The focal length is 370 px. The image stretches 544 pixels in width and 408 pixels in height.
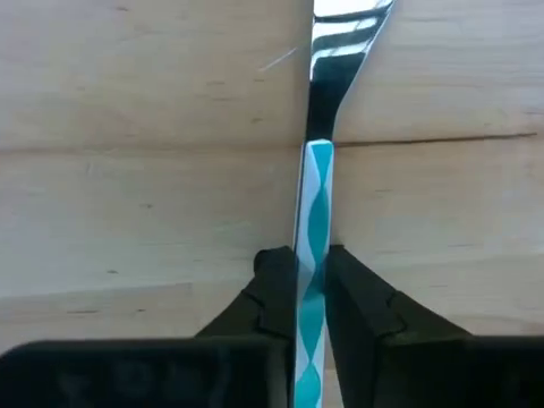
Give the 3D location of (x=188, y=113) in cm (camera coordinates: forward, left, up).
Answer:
(8.6, 1.9, 2.1)

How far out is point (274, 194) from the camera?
9.5 cm

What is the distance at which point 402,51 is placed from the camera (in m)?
0.086

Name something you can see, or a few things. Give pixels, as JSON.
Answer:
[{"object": "utensil", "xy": [314, 194]}]

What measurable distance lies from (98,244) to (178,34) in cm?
5.5

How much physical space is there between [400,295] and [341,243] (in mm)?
30

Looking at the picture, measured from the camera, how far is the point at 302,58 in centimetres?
8.5

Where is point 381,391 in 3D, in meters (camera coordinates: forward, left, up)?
(0.060, -0.018, -0.031)

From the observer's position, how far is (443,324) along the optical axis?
0.062m

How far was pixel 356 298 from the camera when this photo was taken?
2.87 inches

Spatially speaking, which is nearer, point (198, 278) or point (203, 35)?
point (203, 35)

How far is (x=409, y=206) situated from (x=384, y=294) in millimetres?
33

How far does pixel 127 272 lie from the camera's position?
9.9 centimetres

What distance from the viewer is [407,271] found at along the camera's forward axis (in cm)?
10.5

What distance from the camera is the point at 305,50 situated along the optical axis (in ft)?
0.279

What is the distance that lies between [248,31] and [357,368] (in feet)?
0.247

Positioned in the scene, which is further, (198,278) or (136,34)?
(198,278)
